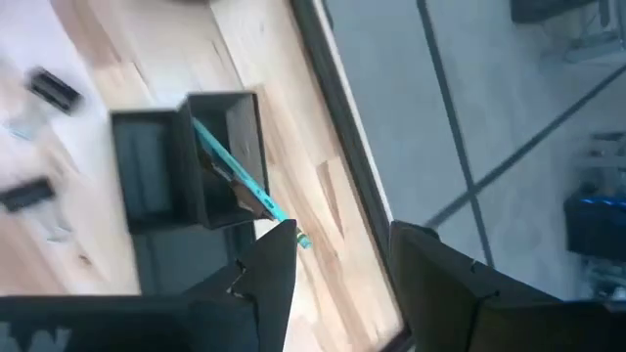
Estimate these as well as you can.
remaining gripper advance to the organizer at column 186, row 155 (m):
0.177
